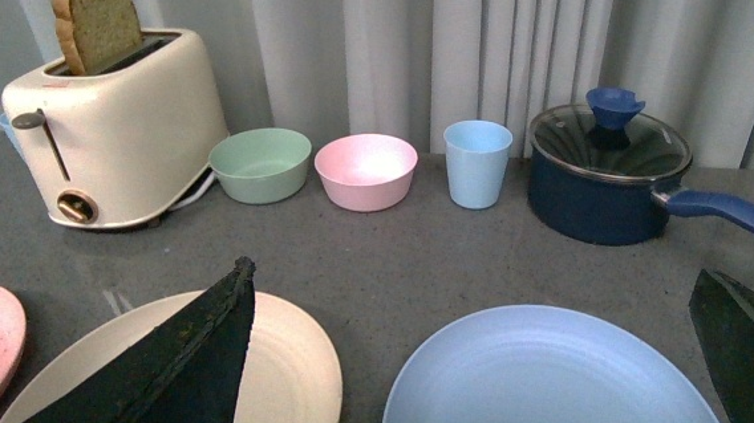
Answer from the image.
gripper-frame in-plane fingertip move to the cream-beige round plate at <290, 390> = left: 4 inches, then down: 10 inches
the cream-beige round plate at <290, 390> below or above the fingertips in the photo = below
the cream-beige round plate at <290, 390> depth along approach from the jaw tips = 7 inches
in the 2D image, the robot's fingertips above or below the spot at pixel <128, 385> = above
